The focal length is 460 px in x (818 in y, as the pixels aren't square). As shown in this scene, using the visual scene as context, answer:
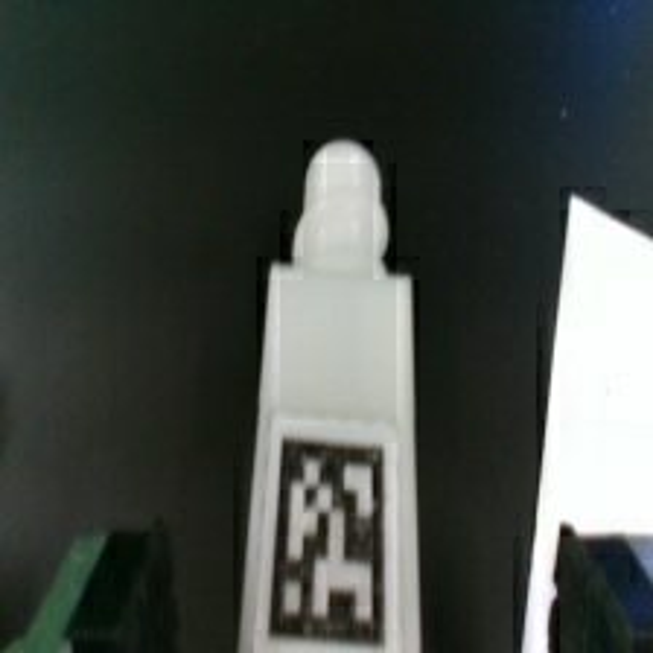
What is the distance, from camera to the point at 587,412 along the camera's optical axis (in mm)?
125

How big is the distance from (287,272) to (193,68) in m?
0.082

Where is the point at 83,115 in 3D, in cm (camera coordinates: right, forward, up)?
(-8.1, 15.1, 3.8)

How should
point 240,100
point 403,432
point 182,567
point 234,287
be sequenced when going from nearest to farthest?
point 403,432 → point 182,567 → point 234,287 → point 240,100

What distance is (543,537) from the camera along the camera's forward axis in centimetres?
11.5

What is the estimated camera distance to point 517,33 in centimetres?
16.8

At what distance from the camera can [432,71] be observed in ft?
0.530

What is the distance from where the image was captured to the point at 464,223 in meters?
0.143

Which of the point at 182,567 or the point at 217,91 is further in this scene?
the point at 217,91

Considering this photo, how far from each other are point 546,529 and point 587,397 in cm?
2.6

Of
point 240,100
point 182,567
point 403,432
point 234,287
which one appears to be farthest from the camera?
point 240,100

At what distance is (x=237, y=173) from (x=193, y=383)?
42 mm

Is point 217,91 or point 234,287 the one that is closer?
point 234,287

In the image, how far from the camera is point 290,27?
0.544ft

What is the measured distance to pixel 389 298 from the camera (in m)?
0.099

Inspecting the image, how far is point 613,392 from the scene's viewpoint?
5.01 inches

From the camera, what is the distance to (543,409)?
12.5 cm

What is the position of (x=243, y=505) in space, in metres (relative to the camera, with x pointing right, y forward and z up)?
(-0.022, 0.115, -0.026)

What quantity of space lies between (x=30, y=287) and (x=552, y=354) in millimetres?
149

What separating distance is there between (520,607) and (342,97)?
102mm

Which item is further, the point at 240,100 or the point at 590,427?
the point at 240,100

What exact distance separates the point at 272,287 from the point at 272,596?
3.7 cm

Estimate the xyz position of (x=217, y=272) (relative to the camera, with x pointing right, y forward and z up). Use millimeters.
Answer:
(-33, 135, 8)
